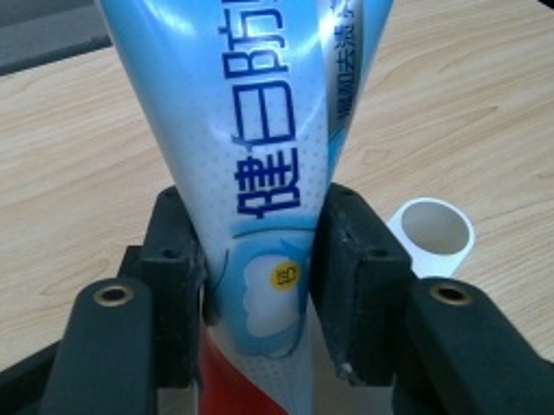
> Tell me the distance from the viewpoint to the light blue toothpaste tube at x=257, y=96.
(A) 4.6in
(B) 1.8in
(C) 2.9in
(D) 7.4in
C
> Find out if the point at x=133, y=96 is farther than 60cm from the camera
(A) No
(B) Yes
A
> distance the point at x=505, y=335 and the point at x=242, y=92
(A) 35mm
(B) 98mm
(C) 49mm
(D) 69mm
C
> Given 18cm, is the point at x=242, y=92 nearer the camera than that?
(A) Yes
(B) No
A
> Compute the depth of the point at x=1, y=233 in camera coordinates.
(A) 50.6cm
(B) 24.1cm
B
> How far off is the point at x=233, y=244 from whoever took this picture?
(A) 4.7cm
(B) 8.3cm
B
